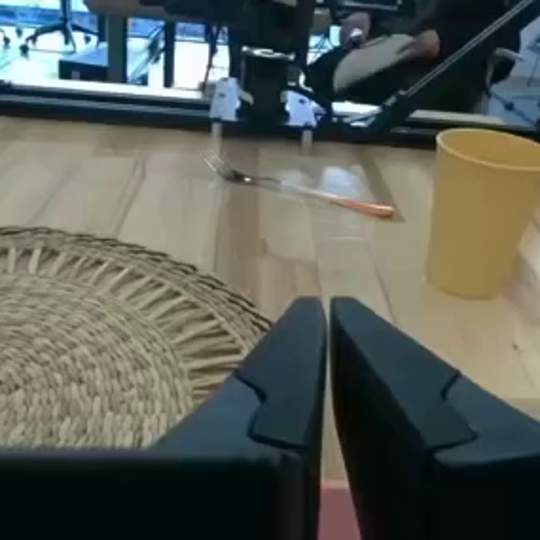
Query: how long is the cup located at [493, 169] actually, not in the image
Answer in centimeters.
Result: 12.0 cm
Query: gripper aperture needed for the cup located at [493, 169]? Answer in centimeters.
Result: 6.4 cm
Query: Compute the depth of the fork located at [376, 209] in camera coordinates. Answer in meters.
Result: 0.575 m
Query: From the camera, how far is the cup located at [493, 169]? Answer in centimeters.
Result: 38.9 cm
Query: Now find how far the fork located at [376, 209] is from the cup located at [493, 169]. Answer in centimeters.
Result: 19.2 cm
